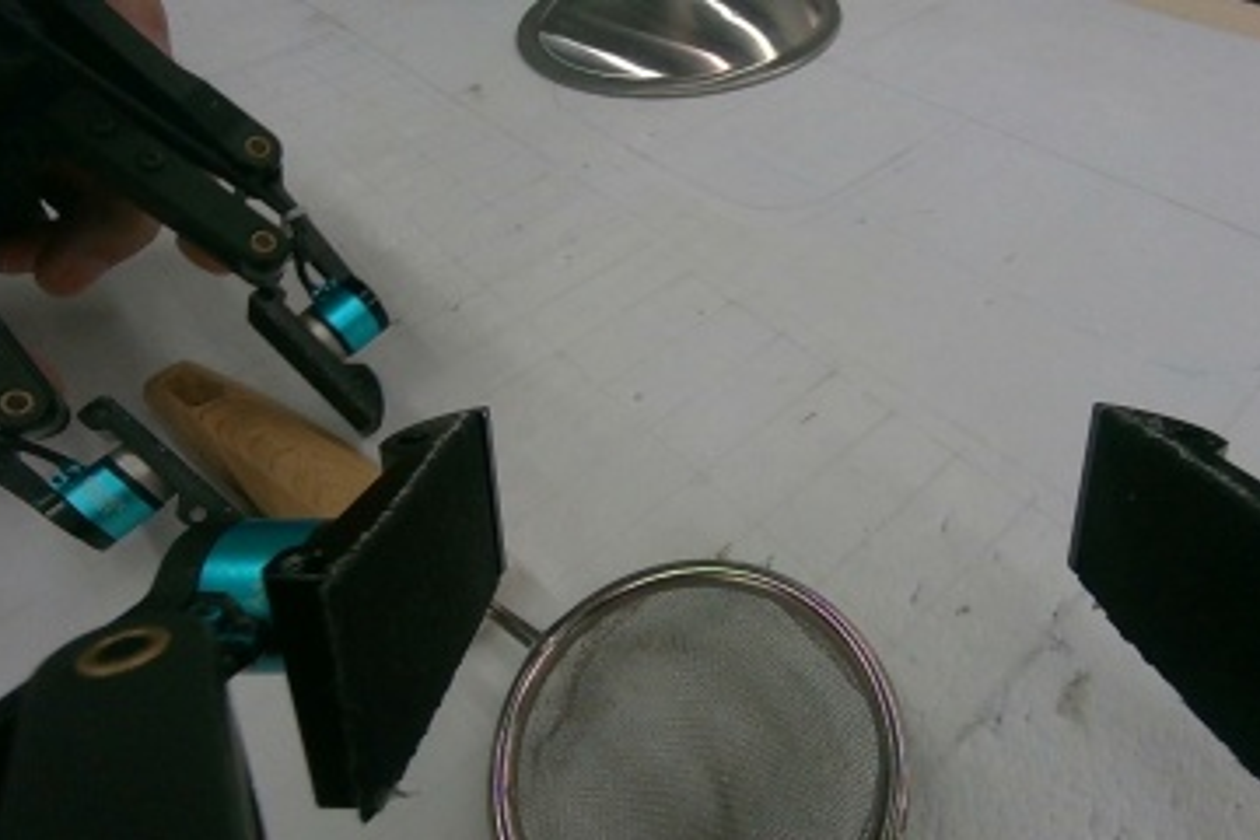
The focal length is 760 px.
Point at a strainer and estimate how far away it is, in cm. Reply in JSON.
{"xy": [698, 719], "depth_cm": 14.4}
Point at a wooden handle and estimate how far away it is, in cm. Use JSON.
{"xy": [302, 474], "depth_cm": 16.7}
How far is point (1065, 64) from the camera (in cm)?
30.4
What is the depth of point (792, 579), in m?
0.157
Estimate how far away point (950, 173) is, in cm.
25.8
